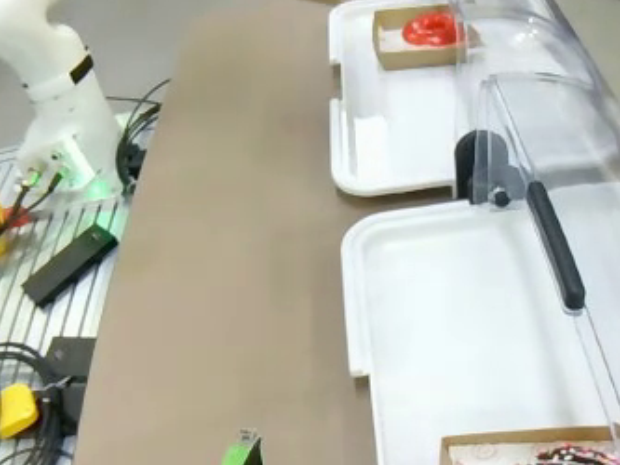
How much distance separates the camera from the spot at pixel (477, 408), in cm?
49.9 centimeters.
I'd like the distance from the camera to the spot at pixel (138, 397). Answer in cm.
58.3 centimeters.
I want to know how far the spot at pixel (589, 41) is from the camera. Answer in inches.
96.9 inches.
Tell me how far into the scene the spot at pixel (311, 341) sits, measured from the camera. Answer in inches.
23.2 inches.
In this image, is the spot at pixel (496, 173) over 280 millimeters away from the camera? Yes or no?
Yes.
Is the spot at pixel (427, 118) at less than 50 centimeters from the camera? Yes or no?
No.
